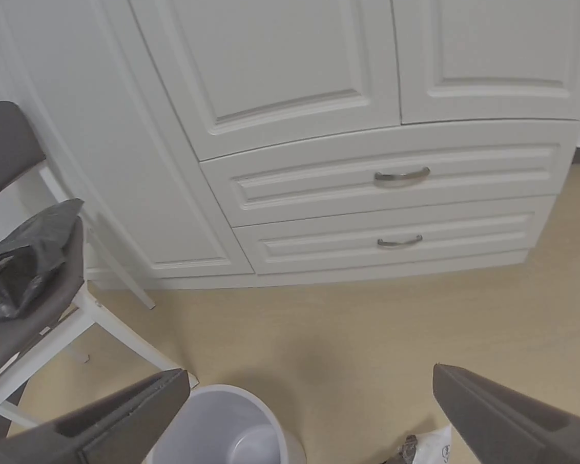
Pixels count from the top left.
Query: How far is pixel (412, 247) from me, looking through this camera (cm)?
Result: 62.1
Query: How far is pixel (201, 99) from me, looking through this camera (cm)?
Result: 43.7
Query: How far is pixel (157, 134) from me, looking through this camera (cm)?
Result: 49.2
